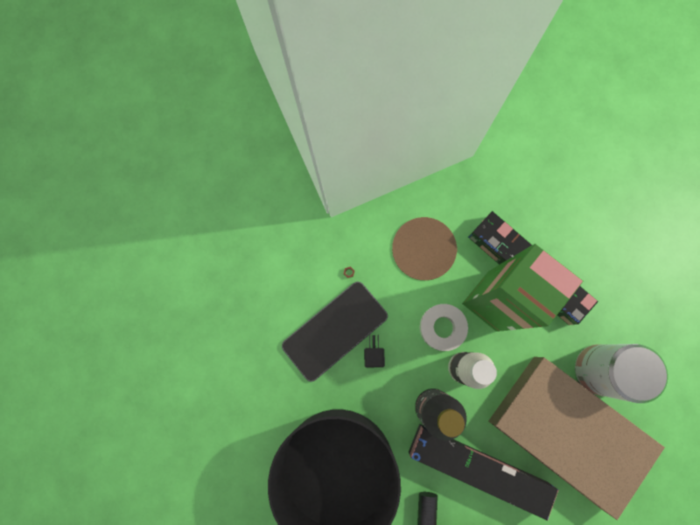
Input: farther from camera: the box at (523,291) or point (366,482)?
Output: point (366,482)
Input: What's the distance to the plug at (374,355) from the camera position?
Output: 0.703 m
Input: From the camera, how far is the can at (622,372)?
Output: 0.619 m
